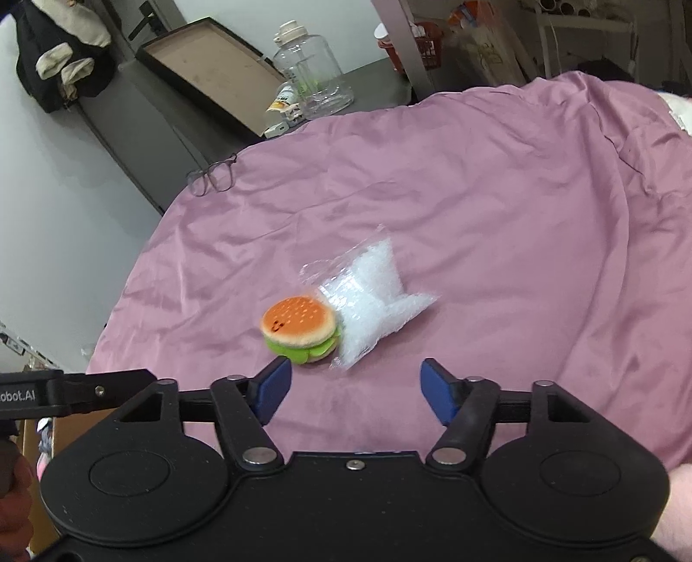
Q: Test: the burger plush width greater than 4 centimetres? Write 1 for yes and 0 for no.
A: 1
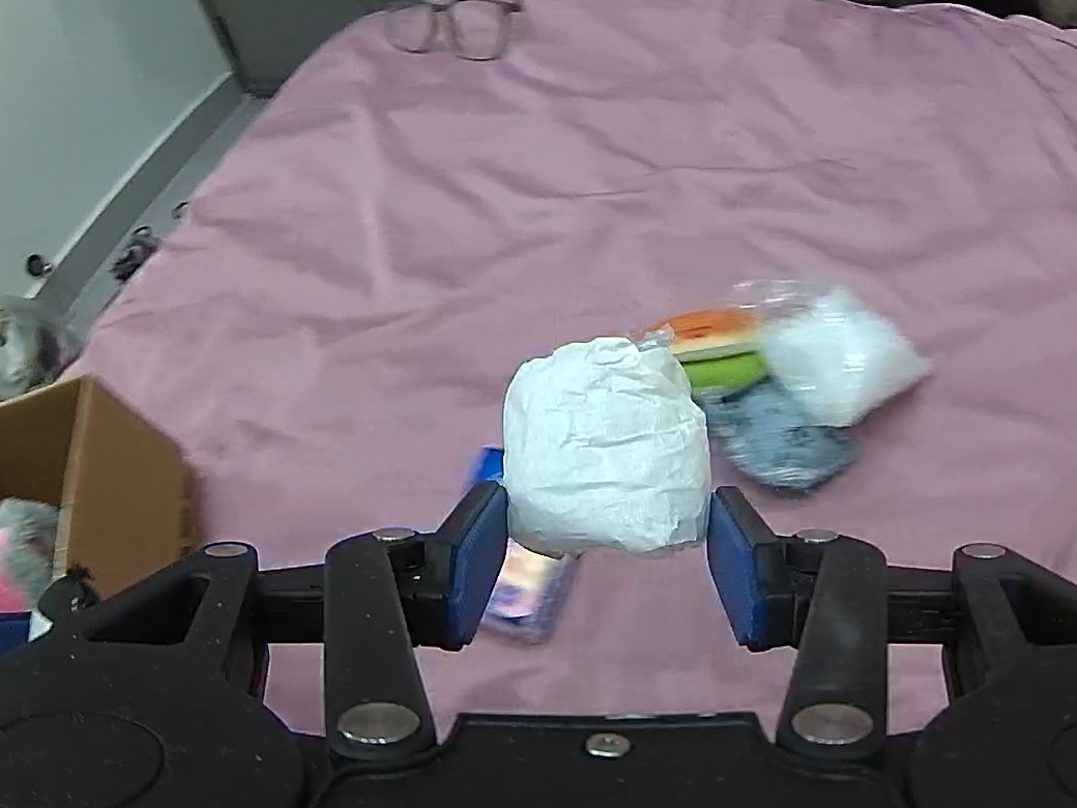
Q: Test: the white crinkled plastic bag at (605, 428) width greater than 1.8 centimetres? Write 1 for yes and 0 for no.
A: 1
